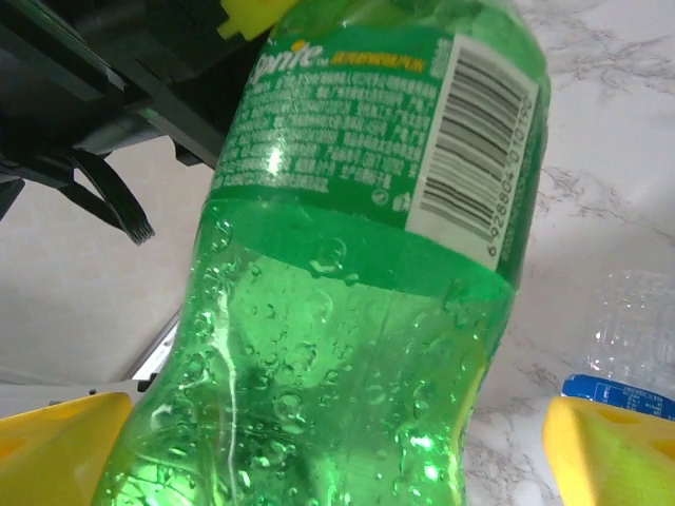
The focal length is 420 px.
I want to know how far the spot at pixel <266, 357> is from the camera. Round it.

approximately 3in

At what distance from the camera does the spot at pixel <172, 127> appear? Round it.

approximately 4in

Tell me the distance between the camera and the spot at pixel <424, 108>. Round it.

approximately 3in

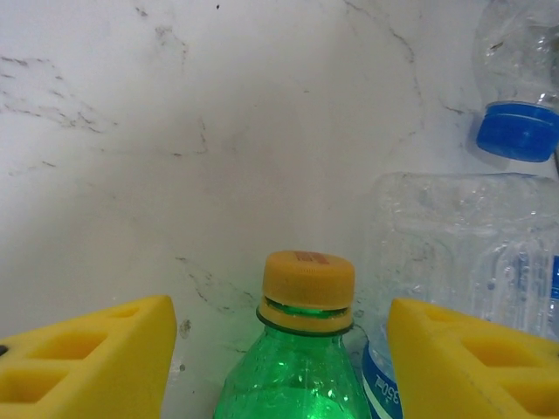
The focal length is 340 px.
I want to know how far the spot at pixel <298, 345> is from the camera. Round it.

approximately 4in

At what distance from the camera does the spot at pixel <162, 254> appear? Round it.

approximately 5in

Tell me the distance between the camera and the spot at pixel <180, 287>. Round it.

approximately 5in

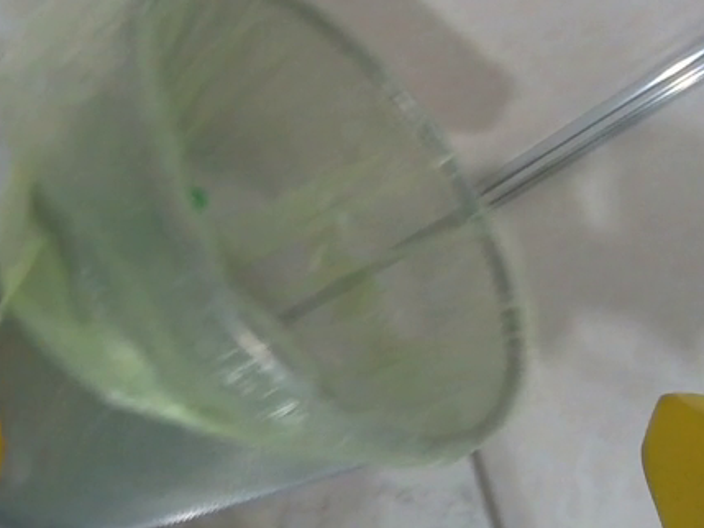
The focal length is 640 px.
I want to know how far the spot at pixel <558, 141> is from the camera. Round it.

approximately 34in

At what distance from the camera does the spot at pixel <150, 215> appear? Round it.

approximately 8in

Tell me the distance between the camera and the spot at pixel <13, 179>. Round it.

approximately 11in

